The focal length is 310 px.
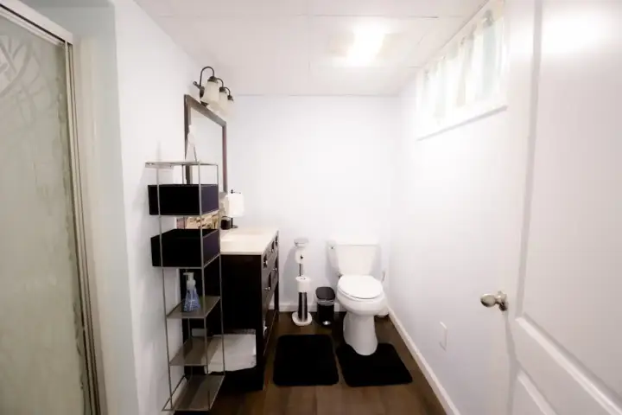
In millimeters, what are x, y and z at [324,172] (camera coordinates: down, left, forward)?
(-334, -128, 2930)

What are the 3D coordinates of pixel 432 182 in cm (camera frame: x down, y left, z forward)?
(-16, -79, 200)

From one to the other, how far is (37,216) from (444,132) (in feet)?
6.52

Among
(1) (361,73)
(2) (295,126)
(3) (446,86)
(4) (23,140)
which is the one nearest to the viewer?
(4) (23,140)

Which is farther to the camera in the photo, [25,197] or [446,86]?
[446,86]

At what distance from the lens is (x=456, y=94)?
5.51 ft

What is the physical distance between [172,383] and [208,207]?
3.45ft

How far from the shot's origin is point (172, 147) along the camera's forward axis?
68.6 inches

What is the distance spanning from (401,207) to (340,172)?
657 millimetres

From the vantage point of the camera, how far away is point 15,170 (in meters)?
1.05

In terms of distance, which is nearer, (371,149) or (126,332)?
(126,332)

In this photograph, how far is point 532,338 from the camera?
0.84 m

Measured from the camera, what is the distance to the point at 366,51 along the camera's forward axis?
190 cm

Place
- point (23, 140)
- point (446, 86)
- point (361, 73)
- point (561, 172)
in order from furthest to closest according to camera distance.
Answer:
point (361, 73)
point (446, 86)
point (23, 140)
point (561, 172)

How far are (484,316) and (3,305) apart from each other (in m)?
1.86

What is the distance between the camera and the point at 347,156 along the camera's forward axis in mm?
2920

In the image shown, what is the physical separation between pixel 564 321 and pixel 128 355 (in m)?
1.59

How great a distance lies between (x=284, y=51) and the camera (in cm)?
186

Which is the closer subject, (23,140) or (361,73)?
(23,140)

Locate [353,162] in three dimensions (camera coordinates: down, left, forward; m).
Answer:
(-0.42, -0.41, 2.93)

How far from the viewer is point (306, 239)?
2795 mm

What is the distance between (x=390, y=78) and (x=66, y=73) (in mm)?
2030

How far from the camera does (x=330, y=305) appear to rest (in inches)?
109
